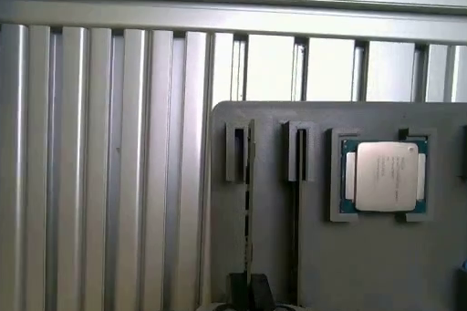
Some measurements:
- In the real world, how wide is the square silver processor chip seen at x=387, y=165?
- 37 millimeters
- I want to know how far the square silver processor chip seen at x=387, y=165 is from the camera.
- 214 millimeters
